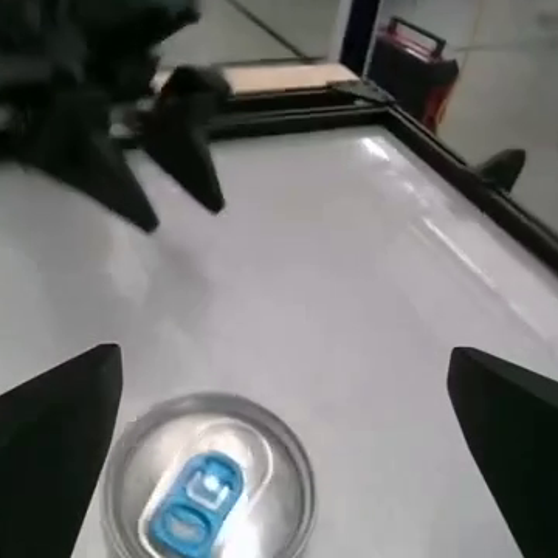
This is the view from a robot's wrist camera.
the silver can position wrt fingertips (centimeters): left: 1.8, then down: 2.9, then back: 0.2
